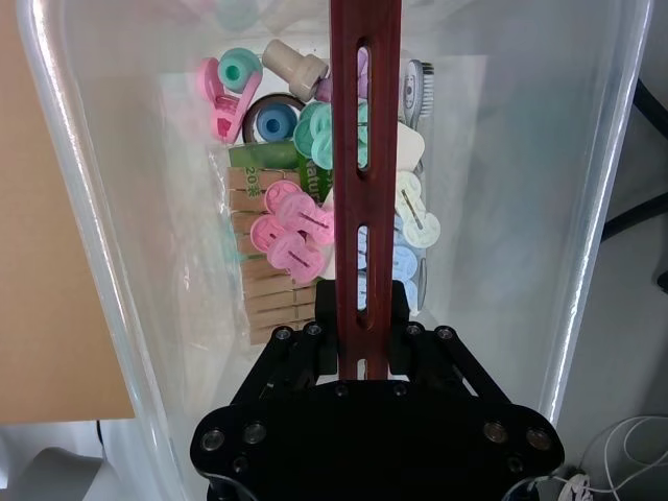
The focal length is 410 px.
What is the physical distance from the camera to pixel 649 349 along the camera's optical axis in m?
1.212

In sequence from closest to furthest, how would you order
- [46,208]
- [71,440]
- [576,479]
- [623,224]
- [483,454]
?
[483,454], [46,208], [71,440], [623,224], [576,479]

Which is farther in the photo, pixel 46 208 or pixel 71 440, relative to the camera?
pixel 71 440

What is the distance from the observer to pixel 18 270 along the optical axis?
0.436 m

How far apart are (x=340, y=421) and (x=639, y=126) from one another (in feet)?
3.808

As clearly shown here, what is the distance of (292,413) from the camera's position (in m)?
0.116

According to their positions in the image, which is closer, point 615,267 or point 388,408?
point 388,408

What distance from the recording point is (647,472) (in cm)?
136.2

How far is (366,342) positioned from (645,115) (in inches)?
43.68

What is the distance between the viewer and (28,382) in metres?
0.481

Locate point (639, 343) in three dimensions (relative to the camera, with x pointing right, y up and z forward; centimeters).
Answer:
(91.3, -27.6, 120.3)

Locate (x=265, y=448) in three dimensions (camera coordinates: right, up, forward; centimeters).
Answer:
(-1.7, -5.2, 10.7)

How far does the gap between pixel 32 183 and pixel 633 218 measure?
3.779 ft

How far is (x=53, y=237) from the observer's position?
0.432 m

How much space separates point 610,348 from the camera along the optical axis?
1.204 metres

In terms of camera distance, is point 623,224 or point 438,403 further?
point 623,224

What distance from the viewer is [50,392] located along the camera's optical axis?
48.9cm

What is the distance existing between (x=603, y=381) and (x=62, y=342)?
1421 millimetres

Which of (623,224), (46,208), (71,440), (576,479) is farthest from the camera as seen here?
(576,479)

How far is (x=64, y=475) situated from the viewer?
513 mm

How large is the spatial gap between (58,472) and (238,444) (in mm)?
567

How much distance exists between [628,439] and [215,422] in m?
1.701

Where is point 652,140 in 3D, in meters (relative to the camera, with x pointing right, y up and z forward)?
(0.764, 0.263, 0.965)
